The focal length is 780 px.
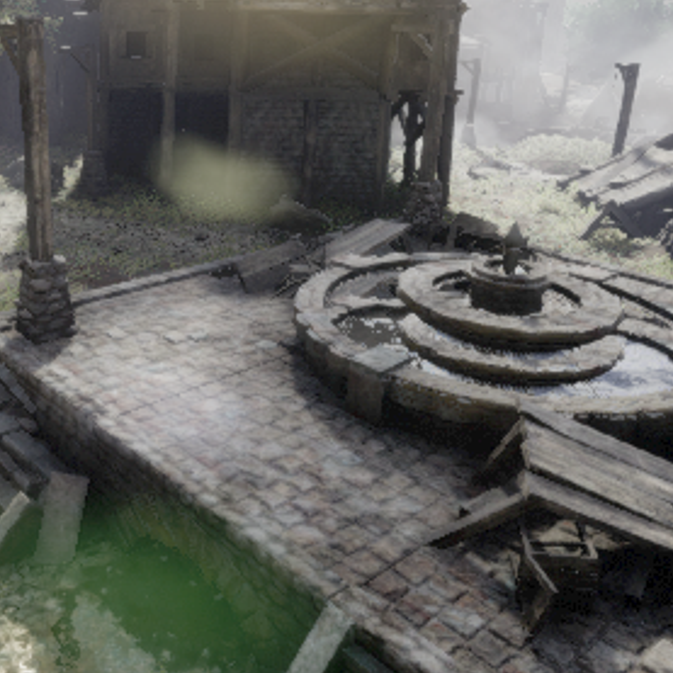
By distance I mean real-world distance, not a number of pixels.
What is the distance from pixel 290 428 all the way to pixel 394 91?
18.8 meters

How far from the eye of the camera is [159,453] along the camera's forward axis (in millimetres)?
8975

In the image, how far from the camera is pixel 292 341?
12.3m

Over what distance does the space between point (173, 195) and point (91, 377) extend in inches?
694

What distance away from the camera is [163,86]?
2502cm

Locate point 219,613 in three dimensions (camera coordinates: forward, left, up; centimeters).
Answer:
(906, 140, -315)

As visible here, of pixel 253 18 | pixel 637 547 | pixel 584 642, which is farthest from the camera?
pixel 253 18

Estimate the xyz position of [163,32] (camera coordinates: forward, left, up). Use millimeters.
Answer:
(26448, 6197, 10896)

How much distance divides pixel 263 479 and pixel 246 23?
17812mm

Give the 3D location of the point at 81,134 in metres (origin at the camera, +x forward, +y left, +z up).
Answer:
(36.98, 12.89, 10.21)

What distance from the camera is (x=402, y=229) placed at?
15.3m

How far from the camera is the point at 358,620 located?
276 inches

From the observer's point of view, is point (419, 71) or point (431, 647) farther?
point (419, 71)

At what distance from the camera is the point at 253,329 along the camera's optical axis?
12.9 meters

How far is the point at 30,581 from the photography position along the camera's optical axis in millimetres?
9068

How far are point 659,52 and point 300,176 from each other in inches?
2362

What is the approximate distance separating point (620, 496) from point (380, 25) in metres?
18.7

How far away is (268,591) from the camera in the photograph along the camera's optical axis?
778cm

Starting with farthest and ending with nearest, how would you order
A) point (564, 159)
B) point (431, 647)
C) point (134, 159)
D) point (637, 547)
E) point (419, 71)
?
point (564, 159) > point (134, 159) > point (419, 71) > point (637, 547) > point (431, 647)

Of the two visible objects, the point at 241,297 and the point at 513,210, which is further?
the point at 513,210

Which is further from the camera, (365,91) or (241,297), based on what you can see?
(365,91)

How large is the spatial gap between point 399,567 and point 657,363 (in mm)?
5688

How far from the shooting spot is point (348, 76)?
84.0ft
